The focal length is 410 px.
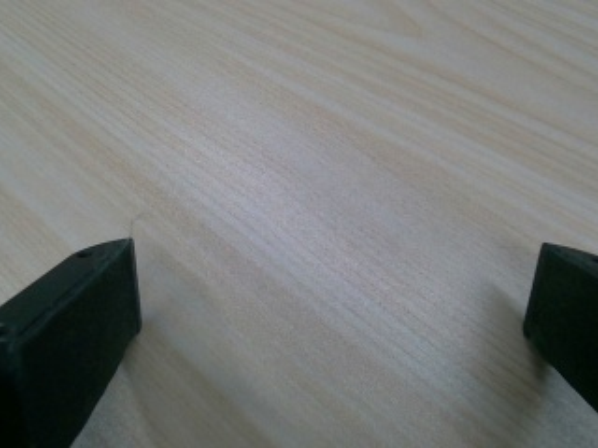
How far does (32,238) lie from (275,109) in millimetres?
79

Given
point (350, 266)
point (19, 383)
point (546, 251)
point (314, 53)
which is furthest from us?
point (314, 53)

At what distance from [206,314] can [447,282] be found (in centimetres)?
6.1

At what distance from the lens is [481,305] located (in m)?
0.101

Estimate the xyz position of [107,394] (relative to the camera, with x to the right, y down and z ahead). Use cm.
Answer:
(-4.3, 3.9, 9.0)

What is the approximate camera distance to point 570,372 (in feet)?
0.248

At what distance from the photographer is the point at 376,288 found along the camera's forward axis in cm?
10.3

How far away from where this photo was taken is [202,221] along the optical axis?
0.111 meters

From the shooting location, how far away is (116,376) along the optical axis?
9.2 centimetres

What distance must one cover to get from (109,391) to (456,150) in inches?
4.45

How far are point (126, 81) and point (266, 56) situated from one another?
4.8cm

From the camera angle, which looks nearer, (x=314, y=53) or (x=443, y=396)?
(x=443, y=396)

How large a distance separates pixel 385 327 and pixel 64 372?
0.225 feet

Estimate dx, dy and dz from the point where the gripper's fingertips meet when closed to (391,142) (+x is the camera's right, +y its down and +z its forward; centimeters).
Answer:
(2.1, -3.1, 1.1)

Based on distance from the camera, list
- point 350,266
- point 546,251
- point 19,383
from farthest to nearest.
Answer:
point 350,266, point 546,251, point 19,383

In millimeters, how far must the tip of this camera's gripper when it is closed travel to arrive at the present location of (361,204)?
16

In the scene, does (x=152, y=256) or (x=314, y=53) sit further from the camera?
(x=314, y=53)

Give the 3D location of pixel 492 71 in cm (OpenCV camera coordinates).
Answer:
(6.5, -5.2, 13.8)

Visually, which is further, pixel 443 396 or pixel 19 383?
pixel 443 396

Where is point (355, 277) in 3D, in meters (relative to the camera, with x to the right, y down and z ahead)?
(0.014, 0.014, 0.104)

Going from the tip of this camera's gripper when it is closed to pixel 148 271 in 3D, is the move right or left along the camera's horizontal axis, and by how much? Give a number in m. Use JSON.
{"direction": "left", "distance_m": 0.045}

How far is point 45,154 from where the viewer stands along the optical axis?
4.73 inches

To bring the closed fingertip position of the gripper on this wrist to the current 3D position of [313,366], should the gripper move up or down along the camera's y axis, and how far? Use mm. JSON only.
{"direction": "down", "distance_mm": 27}

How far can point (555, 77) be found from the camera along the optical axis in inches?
5.39

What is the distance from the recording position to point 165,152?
0.121m

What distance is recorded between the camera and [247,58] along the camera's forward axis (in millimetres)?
139

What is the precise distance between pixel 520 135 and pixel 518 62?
3.3 centimetres
